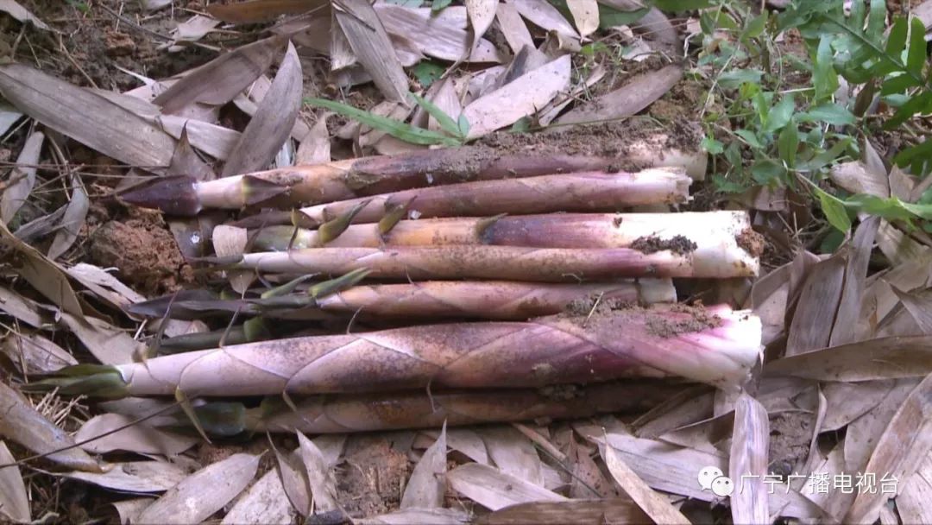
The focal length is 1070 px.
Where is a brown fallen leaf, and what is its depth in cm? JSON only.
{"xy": [269, 120], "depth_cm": 66.5}
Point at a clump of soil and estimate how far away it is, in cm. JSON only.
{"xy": [139, 253], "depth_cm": 61.3}
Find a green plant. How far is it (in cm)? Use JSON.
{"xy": [400, 127], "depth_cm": 66.2}
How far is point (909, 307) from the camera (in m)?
0.583
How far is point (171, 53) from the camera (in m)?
0.704
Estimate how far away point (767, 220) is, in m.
0.651
